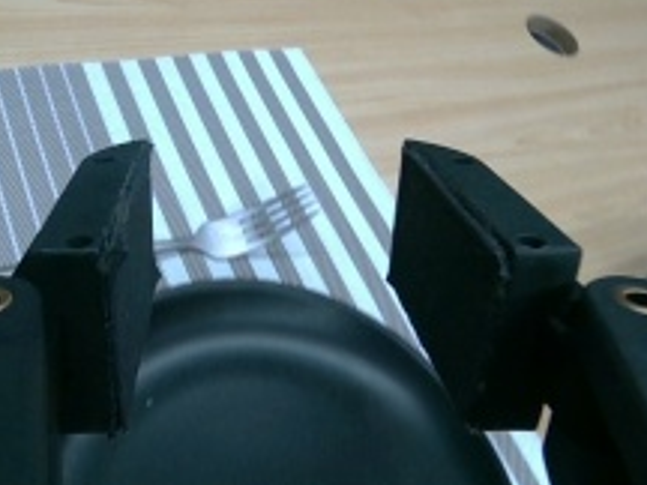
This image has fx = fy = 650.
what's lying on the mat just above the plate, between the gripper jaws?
That's a fork.
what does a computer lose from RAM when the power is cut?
Ordinary RAM is volatile, so it loses everything stored in it.
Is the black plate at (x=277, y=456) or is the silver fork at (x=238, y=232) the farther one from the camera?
the silver fork
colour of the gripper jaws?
Black
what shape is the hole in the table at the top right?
It's round, looking like an oval from this angle.
